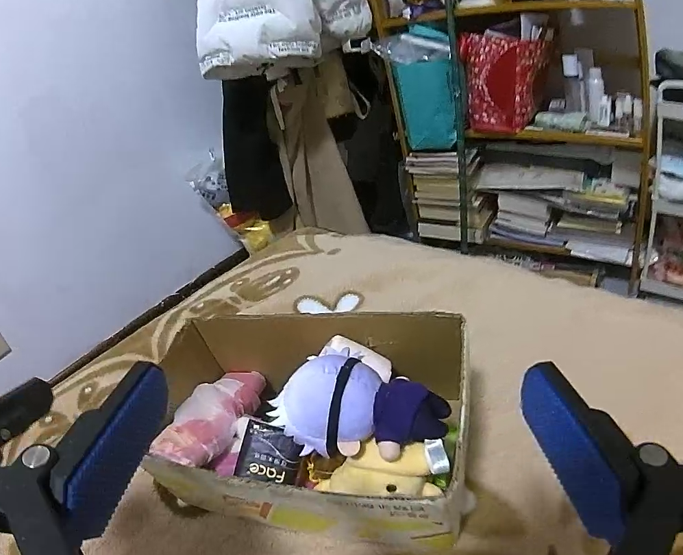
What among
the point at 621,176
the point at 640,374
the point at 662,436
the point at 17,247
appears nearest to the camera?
the point at 662,436

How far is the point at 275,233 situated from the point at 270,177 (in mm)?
197

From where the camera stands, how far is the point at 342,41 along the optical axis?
969mm

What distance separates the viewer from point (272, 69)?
1011mm

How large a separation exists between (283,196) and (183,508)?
1.044 metres

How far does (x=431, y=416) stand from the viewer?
0.248m

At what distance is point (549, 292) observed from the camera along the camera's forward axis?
465 millimetres

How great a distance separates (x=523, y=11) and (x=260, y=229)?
3.256 feet

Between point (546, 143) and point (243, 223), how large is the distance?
0.932 m

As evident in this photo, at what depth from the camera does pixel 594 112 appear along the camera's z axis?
0.861m

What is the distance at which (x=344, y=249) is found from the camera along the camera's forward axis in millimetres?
664

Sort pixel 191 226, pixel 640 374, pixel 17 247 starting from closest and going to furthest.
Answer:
pixel 640 374 < pixel 17 247 < pixel 191 226

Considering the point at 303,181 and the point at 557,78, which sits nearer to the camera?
the point at 557,78

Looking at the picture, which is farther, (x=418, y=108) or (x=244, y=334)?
(x=418, y=108)

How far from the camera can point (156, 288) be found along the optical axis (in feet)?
4.387

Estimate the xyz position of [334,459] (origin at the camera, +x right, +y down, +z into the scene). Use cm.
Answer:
(-0.5, 11.9, 26.0)

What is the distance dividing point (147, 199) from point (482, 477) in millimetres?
1256

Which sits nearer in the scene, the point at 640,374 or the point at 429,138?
the point at 640,374

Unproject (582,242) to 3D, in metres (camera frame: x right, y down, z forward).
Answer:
(0.650, -0.083, 1.008)

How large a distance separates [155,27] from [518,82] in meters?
1.096

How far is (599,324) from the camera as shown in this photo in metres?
0.397

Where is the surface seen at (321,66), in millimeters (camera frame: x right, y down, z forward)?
(-58, -606, 1112)

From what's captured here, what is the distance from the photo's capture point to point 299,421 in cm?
25.3
